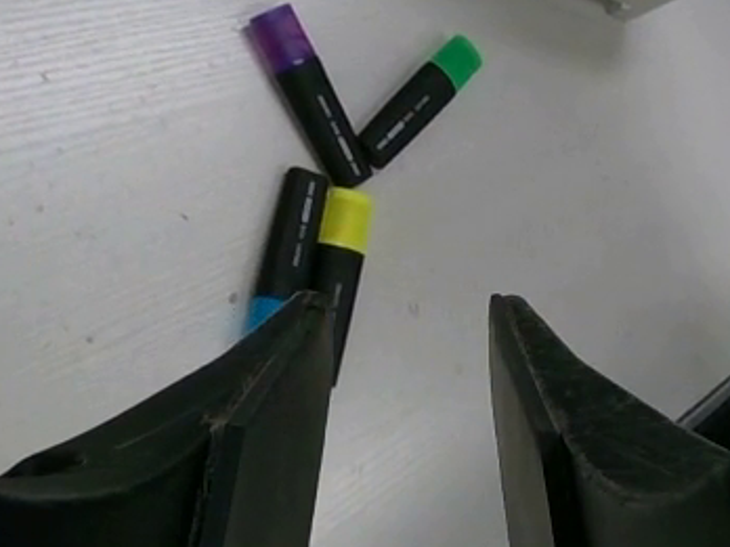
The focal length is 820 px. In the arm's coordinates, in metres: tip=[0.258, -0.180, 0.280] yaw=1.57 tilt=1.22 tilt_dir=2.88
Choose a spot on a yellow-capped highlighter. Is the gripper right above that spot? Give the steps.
Yellow-capped highlighter: at (342, 239)
Where the gripper would land: (89, 380)
Offset right in the image ≈ 0.117 m
Offset up in the image ≈ 0.075 m
Image right, in the arm's axes = (cos(yaw), sin(yaw)) = (cos(1.57), sin(1.57)) = (0.001, 1.000)
Image up, in the arm's axes = (-sin(yaw), cos(yaw)) = (-1.000, 0.001)
Move = offset right × image right + offset up × image up = 0.117 × (0.001, 1.000) + 0.075 × (-1.000, 0.001) = (-0.075, 0.117) m
Target = tip + move = (0.258, -0.180) + (-0.075, 0.117) = (0.183, -0.063) m
Length of the move = √((-0.075)² + 0.117²) = 0.139 m
Lined up (within 0.02 m)? 0.139 ≥ 0.02, so no
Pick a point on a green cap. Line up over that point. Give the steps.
Green cap: at (460, 59)
Where the gripper would land: (89, 380)
Offset right in the image ≈ 0.193 m
Offset up in the image ≈ 0.195 m
Image right, in the arm's axes = (cos(yaw), sin(yaw)) = (cos(1.57), sin(1.57)) = (0.001, 1.000)
Image up, in the arm's axes = (-sin(yaw), cos(yaw)) = (-1.000, 0.001)
Move = offset right × image right + offset up × image up = 0.193 × (0.001, 1.000) + 0.195 × (-1.000, 0.001) = (-0.195, 0.193) m
Target = tip + move = (0.258, -0.180) + (-0.195, 0.193) = (0.063, 0.013) m
Length of the move = √((-0.195)² + 0.193²) = 0.274 m
Lined up before moving (within 0.02 m)? 0.274 ≥ 0.02, so no
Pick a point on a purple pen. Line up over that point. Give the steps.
Purple pen: at (277, 34)
Where the gripper would land: (89, 380)
Offset right in the image ≈ 0.074 m
Offset up in the image ≈ 0.180 m
Image right, in the arm's axes = (cos(yaw), sin(yaw)) = (cos(1.57), sin(1.57)) = (0.001, 1.000)
Image up, in the arm's axes = (-sin(yaw), cos(yaw)) = (-1.000, 0.001)
Move = offset right × image right + offset up × image up = 0.074 × (0.001, 1.000) + 0.180 × (-1.000, 0.001) = (-0.180, 0.074) m
Target = tip + move = (0.258, -0.180) + (-0.180, 0.074) = (0.078, -0.106) m
Length of the move = √((-0.180)² + 0.074²) = 0.195 m
Lined up before moving (within 0.02 m)? 0.195 ≥ 0.02, so no
